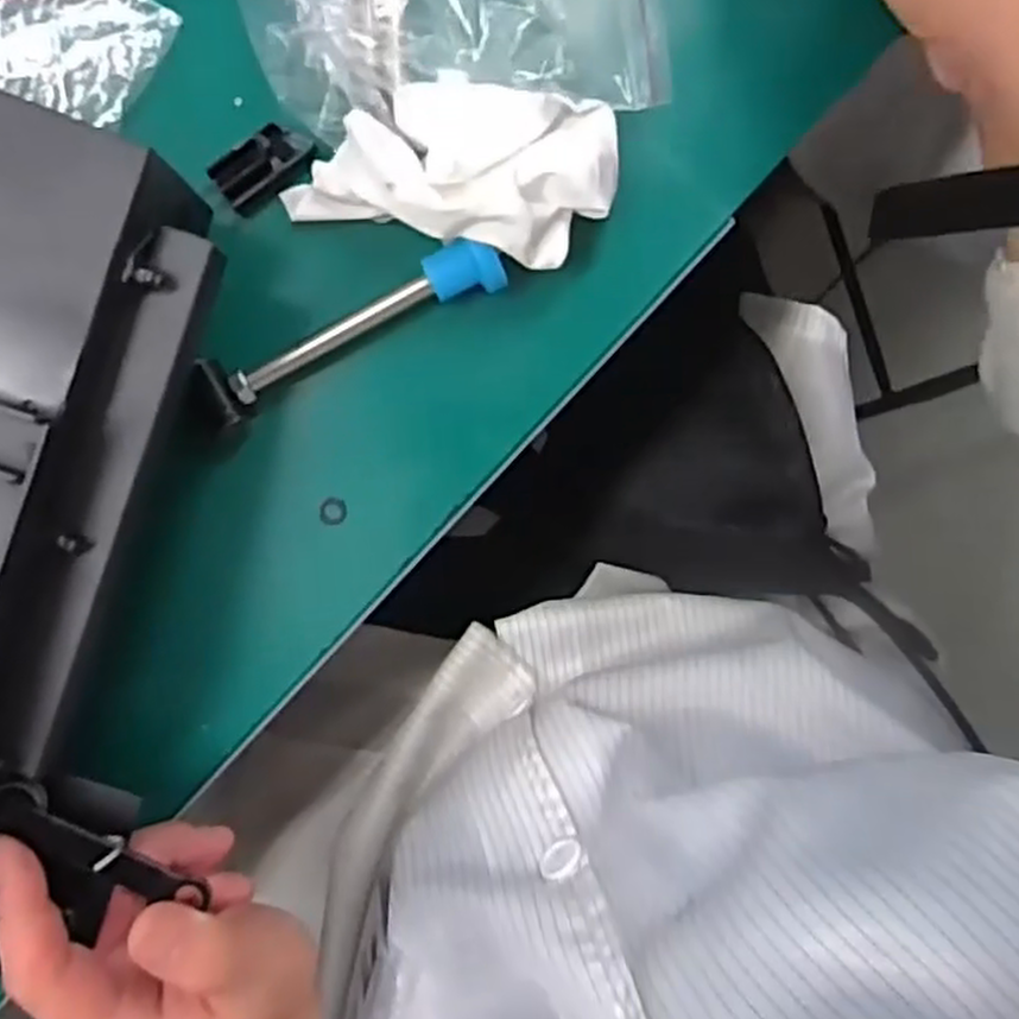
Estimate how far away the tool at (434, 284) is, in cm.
36.3
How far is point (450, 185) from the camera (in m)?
0.328
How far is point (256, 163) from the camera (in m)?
0.354
